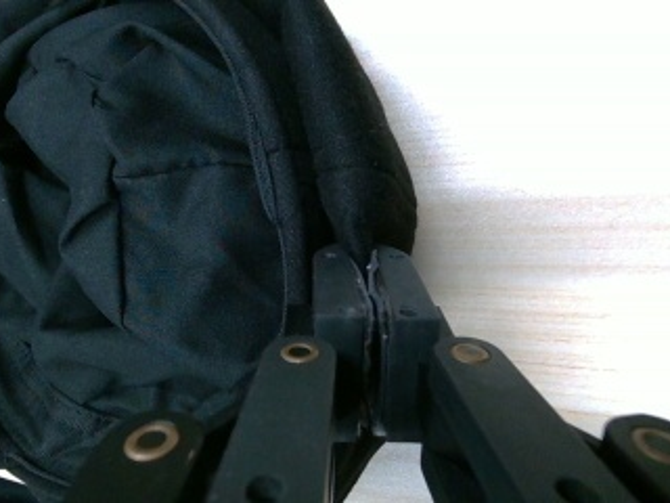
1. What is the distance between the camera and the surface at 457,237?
Estimated at 15.2 cm.
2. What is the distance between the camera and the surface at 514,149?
Estimated at 14.6 cm.
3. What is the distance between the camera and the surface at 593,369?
Estimated at 13.7 cm.
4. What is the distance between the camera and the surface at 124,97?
Estimated at 13.8 cm.
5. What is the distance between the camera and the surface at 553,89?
Estimated at 14.2 cm.
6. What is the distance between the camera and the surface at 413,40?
Estimated at 15.7 cm.
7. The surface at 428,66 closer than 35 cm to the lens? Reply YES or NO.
YES
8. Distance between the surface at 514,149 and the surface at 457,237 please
Approximately 3.3 cm.
